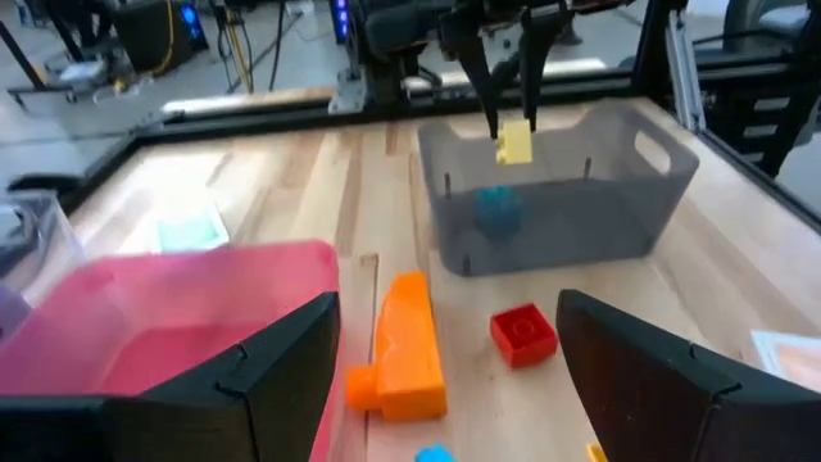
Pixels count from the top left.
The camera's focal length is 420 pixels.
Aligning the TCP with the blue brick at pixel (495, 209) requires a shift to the right.
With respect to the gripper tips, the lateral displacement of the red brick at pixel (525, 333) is 6.1 centimetres right.
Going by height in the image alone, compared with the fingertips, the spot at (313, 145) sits higher.
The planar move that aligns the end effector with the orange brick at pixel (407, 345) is 1.5 centimetres left and 9.3 centimetres down.
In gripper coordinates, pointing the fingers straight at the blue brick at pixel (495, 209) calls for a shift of 4.6 centimetres right and 2.6 centimetres down.
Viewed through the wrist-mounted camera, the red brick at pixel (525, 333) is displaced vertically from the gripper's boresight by 9.5 centimetres down.
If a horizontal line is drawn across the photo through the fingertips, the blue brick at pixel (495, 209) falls above it.
